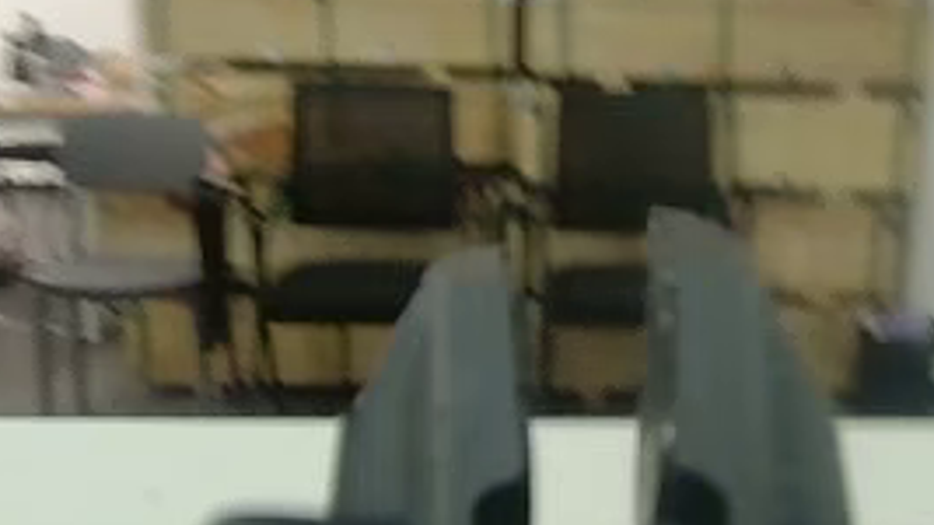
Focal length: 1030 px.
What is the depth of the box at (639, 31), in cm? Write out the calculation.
Actual span: about 50.7 cm
Edges: (529, 31), (722, 31)
Span in pixels = 722 - 529 = 193 px
Depth = focal length * actual span / span in pixels = 1030 * 50.7 / 193 = 270.6 cm
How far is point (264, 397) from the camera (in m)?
2.48
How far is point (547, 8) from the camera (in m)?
2.70
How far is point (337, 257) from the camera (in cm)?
266.1
